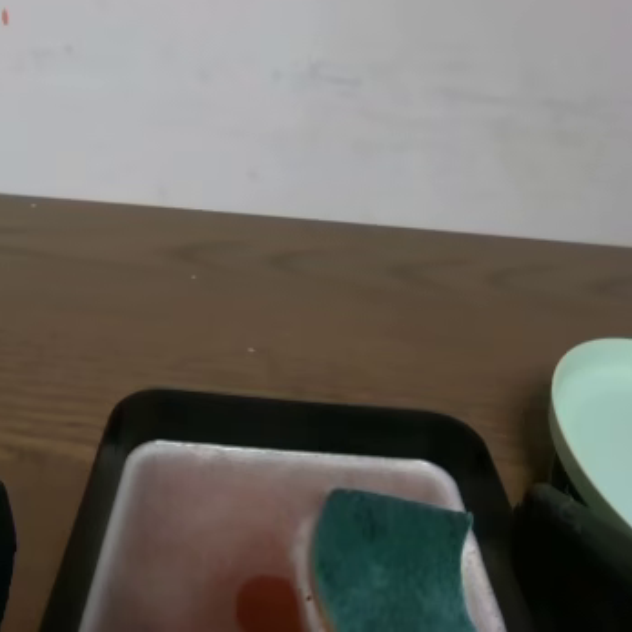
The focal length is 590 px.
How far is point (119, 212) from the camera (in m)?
0.576
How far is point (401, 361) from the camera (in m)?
0.416
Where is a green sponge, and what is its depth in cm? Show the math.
Pixel: (388, 540)
Edges: (312, 560), (459, 560)
Size in pixels = 459 - 312 = 147 px
Actual size ≈ 6.2 cm
Depth = focal length * actual size / size in pixels = 590 * 6.2 / 147 = 24.9 cm
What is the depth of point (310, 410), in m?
0.325
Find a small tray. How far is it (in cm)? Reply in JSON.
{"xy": [181, 416], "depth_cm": 32.1}
